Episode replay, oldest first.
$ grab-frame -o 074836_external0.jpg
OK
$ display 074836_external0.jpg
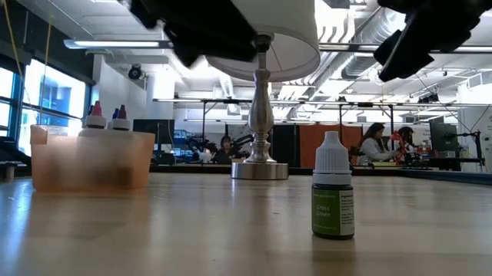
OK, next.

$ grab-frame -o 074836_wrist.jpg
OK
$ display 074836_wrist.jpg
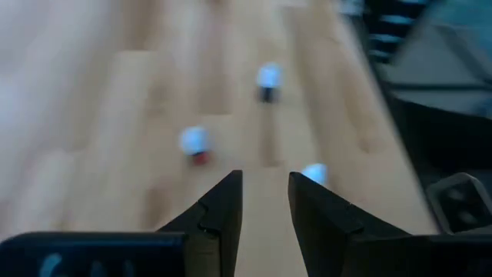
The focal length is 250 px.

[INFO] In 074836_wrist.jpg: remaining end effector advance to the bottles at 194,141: 11.9 cm
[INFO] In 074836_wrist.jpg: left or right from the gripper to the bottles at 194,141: left
